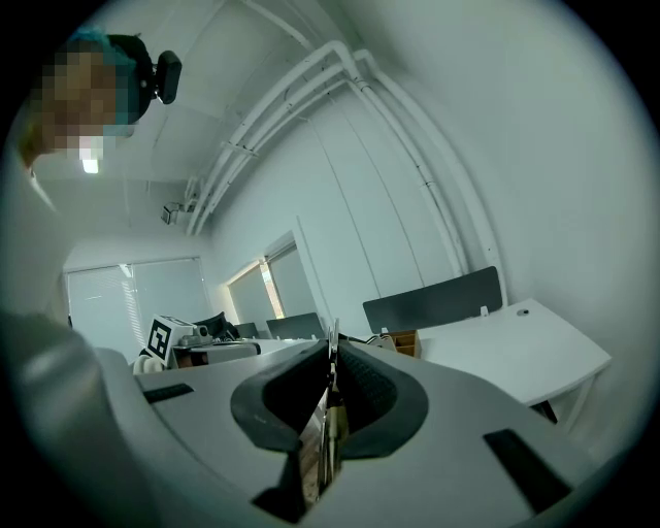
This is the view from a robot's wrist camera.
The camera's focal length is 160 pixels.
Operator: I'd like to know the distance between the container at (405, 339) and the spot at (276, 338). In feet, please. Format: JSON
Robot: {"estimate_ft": 4.7}
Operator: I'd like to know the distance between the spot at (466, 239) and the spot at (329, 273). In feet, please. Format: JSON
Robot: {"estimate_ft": 3.2}
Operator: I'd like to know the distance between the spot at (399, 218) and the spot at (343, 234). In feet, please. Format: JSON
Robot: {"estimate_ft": 1.4}
